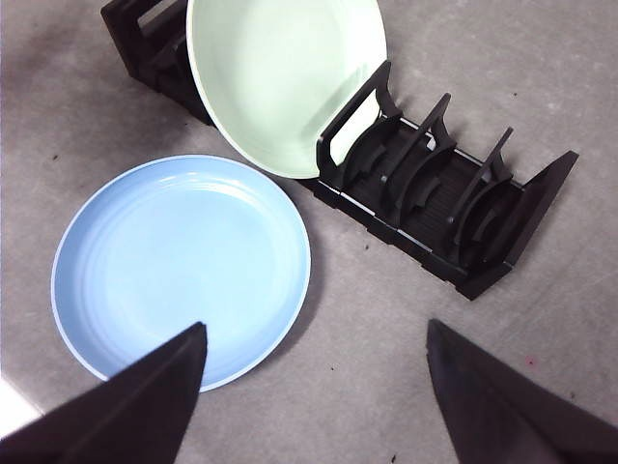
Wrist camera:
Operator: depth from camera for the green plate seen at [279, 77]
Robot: 369 mm
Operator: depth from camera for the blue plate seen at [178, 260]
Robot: 363 mm
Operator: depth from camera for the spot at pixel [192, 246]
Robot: 368 mm
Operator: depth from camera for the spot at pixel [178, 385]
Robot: 101 mm
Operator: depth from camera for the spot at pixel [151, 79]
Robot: 429 mm
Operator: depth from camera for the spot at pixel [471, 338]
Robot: 353 mm
